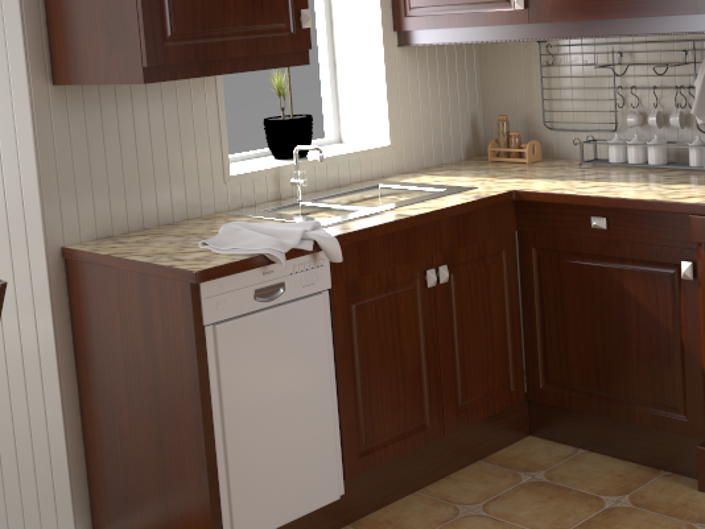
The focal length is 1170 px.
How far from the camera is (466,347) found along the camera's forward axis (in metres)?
3.54

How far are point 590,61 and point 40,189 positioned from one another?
1953 millimetres

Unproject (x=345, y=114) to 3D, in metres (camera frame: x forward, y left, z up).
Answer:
(4.18, 0.03, 0.54)

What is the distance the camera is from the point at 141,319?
2.98 meters

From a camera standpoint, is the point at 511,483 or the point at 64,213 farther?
the point at 511,483

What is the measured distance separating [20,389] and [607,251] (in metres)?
1.72

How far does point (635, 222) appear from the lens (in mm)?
3346

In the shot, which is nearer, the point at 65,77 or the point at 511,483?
the point at 65,77

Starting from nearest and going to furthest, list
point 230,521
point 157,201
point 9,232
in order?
point 230,521 → point 9,232 → point 157,201

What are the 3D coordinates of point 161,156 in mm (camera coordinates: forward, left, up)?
(3397, 560, 317)

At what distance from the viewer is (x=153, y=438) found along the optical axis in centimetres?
305

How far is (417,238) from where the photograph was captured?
334 centimetres

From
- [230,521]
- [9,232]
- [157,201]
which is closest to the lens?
[230,521]

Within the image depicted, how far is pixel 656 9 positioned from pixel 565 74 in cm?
83

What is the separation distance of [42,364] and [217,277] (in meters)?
0.73

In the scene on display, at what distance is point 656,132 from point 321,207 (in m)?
1.19

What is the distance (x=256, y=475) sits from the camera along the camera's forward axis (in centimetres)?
300

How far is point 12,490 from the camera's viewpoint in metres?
3.35

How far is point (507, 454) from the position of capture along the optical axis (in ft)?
12.1

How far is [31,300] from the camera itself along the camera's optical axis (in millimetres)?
3205

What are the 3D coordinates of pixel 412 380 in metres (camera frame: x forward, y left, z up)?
(3.38, -0.17, -0.33)

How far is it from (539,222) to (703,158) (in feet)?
1.85

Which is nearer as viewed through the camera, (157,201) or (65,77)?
(65,77)
